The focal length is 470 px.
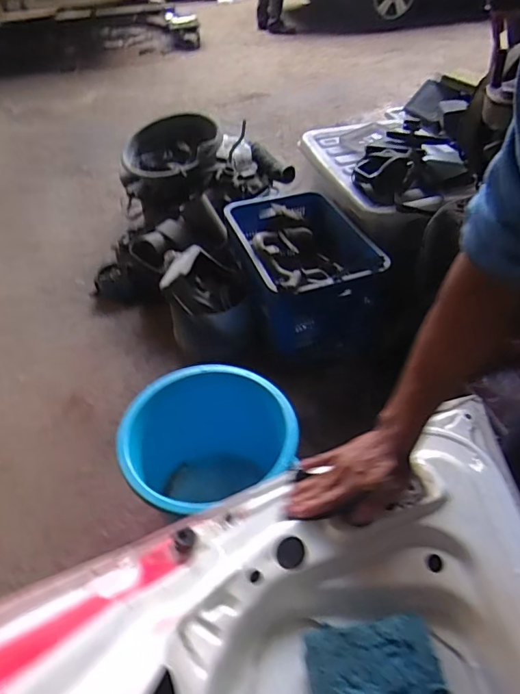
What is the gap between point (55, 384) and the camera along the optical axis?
153.2cm

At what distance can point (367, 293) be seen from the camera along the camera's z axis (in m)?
1.462

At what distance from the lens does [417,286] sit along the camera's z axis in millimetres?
1495

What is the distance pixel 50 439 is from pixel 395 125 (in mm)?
1798

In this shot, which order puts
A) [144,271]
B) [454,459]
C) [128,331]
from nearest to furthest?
[454,459], [128,331], [144,271]

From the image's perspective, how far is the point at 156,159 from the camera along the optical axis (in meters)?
2.063

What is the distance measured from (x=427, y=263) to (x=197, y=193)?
99.6 centimetres

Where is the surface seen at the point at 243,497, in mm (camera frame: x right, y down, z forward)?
(-20, 183, 573)

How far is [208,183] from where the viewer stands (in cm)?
196.4

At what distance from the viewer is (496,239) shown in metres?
0.385

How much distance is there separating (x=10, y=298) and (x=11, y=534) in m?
1.031

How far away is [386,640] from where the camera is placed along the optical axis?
1.447 feet

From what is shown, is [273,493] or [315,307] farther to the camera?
[315,307]

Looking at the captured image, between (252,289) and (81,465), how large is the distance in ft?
2.326

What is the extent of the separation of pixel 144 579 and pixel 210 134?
2.076 m

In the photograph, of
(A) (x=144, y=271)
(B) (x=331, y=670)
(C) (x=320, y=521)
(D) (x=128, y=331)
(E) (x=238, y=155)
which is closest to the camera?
(B) (x=331, y=670)

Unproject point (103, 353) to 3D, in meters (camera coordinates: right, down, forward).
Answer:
(-0.560, 0.023, 1.686)

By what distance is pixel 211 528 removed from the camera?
546 millimetres

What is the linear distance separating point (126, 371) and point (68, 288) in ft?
2.102

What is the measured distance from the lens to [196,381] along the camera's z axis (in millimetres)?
1083

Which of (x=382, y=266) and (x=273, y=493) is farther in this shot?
(x=382, y=266)

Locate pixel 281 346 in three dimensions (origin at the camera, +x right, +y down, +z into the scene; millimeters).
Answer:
(67, -1, 1465)

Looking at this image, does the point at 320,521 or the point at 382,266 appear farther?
the point at 382,266
